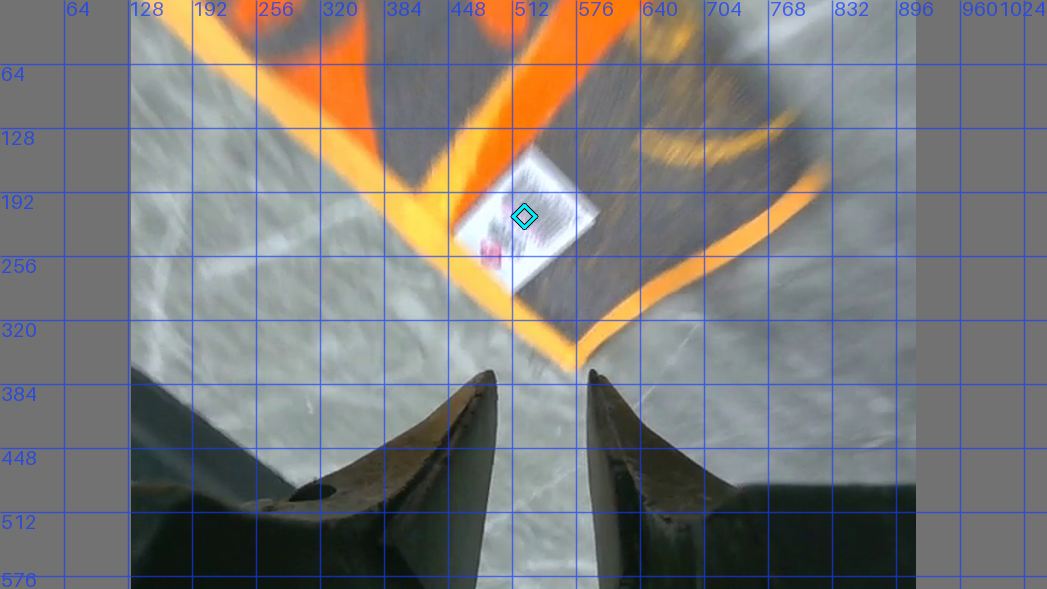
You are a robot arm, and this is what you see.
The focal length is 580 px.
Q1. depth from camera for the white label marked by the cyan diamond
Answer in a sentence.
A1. From the lens, the white label marked by the cyan diamond is about 20.6 cm away.

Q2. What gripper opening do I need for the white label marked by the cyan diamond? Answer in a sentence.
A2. The breadth of the white label marked by the cyan diamond is about 3.2 cm.

